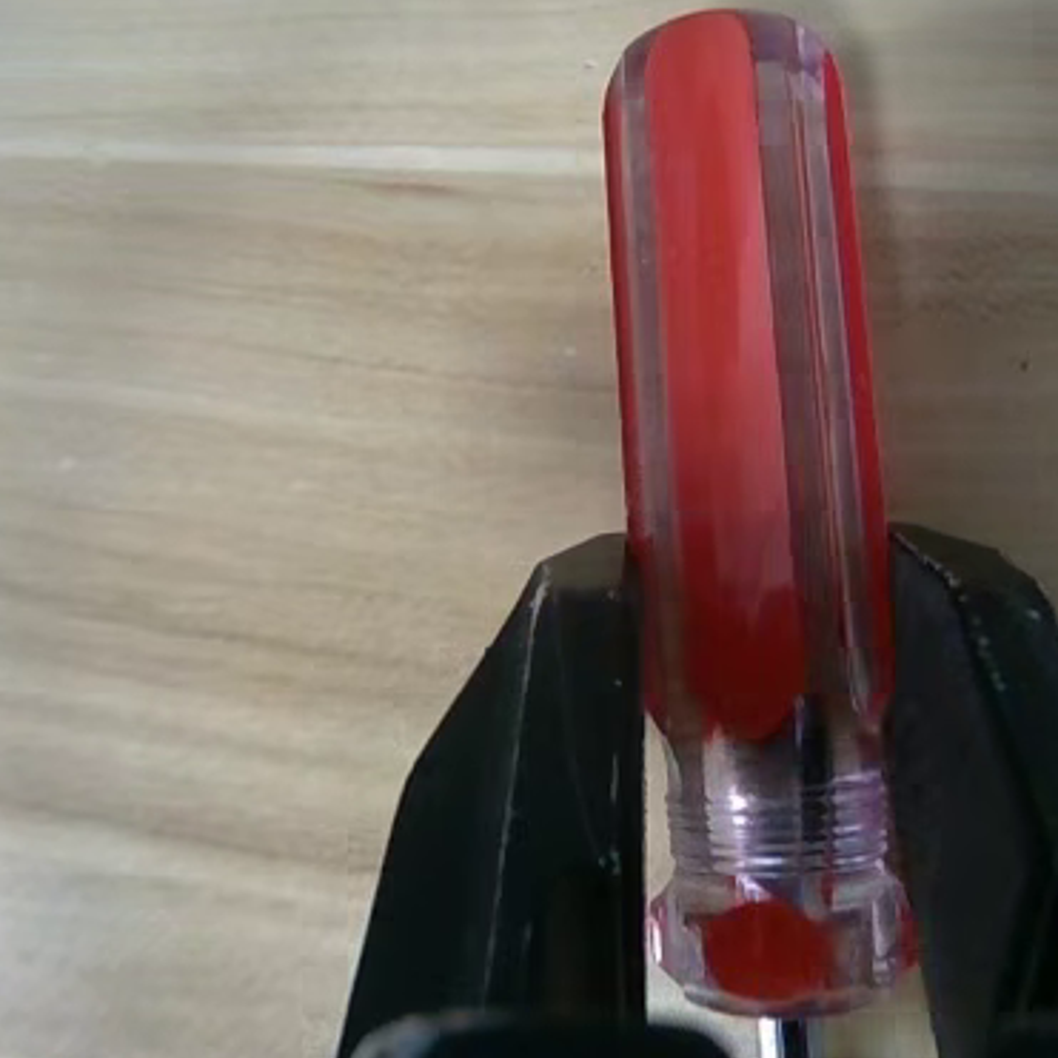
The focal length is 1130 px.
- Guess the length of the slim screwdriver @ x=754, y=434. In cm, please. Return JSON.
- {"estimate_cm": 8.9}
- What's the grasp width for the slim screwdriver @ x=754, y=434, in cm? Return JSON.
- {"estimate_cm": 2.2}
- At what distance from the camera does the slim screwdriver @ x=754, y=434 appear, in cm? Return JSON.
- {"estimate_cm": 9.6}
